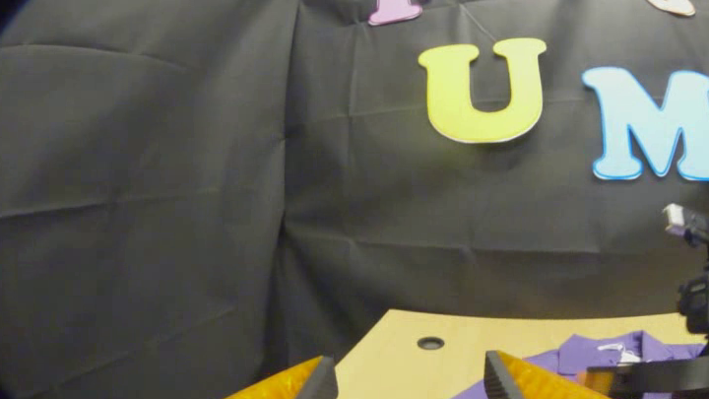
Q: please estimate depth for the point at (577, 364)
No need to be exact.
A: about 38 cm
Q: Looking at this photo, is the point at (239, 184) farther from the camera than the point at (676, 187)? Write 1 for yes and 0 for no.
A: 1
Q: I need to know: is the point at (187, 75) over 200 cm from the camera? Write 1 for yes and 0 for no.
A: 0
